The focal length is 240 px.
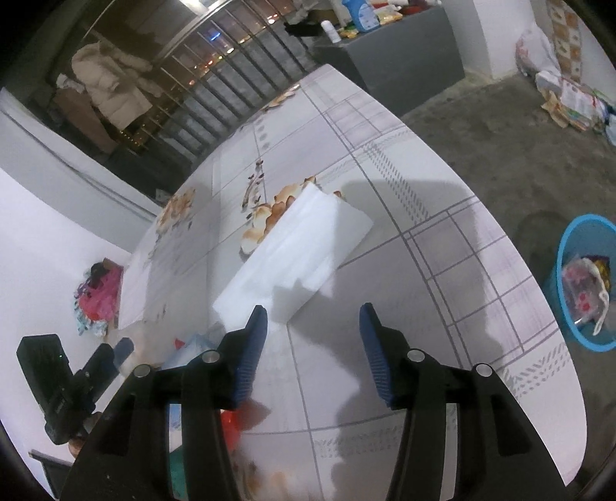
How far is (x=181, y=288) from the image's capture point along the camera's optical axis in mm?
271

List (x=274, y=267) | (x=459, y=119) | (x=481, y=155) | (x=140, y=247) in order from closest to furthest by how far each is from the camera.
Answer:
(x=274, y=267)
(x=140, y=247)
(x=481, y=155)
(x=459, y=119)

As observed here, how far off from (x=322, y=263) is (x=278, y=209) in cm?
8.2

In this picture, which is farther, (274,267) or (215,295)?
(215,295)

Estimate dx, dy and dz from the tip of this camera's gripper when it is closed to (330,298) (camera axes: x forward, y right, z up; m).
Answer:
(0.023, 0.009, 0.009)

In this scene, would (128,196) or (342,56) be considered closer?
(342,56)

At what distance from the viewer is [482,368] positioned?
62 millimetres

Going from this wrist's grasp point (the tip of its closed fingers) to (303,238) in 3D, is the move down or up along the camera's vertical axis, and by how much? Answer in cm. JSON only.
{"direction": "up", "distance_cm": 4.9}

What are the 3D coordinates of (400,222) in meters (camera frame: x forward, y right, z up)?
(0.147, 0.056, 0.022)

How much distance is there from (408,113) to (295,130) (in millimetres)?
807

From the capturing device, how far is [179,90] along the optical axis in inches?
59.25

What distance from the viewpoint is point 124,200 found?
105.4 cm

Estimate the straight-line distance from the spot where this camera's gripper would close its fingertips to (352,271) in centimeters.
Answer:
4.2

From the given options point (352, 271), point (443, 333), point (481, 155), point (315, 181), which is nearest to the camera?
point (443, 333)

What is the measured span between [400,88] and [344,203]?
87.3cm

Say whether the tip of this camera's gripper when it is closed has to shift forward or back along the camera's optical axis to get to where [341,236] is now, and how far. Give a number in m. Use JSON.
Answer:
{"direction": "forward", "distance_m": 0.035}

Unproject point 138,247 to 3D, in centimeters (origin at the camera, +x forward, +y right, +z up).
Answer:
(49.6, -46.2, 2.1)

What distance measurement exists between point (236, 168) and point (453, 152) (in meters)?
0.695

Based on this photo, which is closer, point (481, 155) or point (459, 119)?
point (481, 155)

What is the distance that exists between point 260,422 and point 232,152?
354 mm

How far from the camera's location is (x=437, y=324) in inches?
4.34

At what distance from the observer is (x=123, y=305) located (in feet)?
1.404

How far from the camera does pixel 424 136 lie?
72.1cm

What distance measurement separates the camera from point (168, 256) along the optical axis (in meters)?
0.335

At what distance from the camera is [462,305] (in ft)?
0.350

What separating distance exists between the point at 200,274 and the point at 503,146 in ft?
2.937

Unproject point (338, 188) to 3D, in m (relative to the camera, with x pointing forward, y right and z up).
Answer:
(0.187, 0.020, 0.055)
